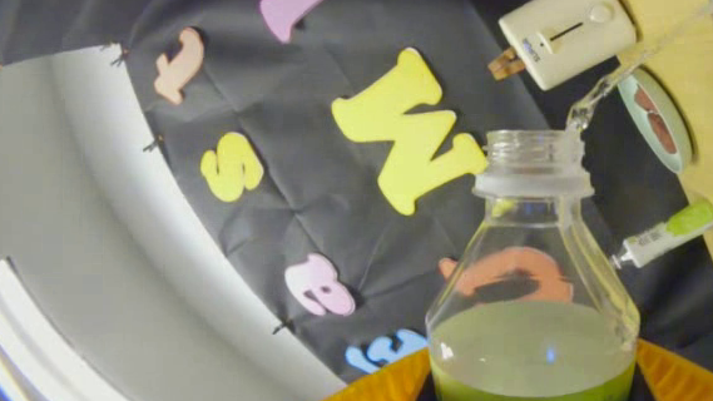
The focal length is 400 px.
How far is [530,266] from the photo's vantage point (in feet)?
0.301

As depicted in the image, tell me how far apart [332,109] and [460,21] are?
39.4 cm

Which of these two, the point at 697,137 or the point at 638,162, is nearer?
the point at 697,137

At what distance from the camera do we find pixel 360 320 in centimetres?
128.5

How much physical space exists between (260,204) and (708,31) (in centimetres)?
122.0

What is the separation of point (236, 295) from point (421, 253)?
0.957 metres

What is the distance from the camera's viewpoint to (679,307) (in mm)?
719

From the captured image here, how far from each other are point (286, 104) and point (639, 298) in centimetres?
106.4

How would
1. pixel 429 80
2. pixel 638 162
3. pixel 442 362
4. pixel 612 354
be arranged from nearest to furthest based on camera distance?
1. pixel 612 354
2. pixel 442 362
3. pixel 638 162
4. pixel 429 80

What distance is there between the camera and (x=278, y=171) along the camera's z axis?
1.163m

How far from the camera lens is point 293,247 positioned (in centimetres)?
127.1

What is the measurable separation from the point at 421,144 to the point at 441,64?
0.698ft

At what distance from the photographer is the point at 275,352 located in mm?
1710

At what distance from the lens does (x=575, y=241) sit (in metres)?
0.090

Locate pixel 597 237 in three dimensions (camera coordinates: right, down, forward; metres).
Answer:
(0.529, 0.105, 0.785)

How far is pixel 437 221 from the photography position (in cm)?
97.5

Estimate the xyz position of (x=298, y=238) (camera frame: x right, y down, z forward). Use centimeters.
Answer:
(-18.5, 13.2, 124.0)

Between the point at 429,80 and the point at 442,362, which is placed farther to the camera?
the point at 429,80

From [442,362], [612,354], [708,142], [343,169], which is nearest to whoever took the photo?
[612,354]

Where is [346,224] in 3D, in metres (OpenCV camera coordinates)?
(-0.030, 0.076, 1.122)

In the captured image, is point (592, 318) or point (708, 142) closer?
point (592, 318)

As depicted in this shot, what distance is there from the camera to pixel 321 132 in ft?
3.386

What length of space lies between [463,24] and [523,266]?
31.41 inches
